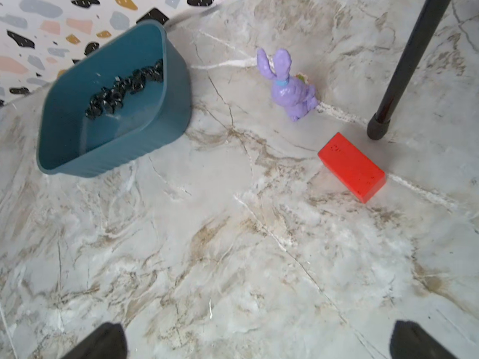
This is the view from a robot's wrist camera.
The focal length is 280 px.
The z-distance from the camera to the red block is 257 millimetres.
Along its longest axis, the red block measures 59 millimetres.
